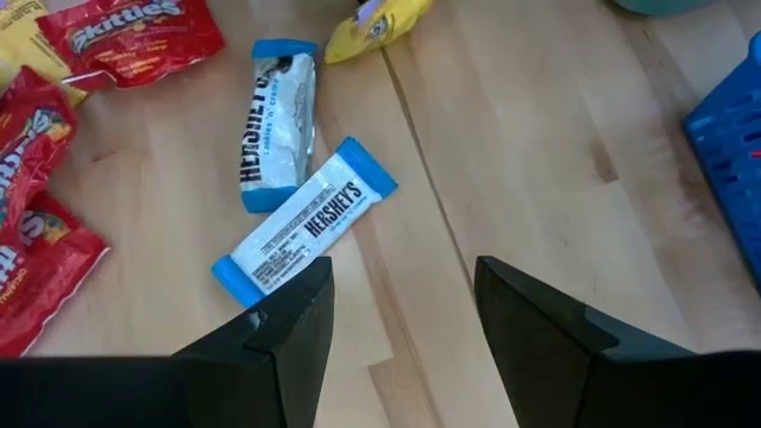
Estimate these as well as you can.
Give me a length estimate for the candy at (352,183). (Unit: inches) Digits only. 3.6
Tell me how wide the candy at (352,183) is. (Unit: inches) Digits only. 1.1
How distant is the blue bin at (722,125) from the candy at (352,183) (inches)? Digits only. 6.3
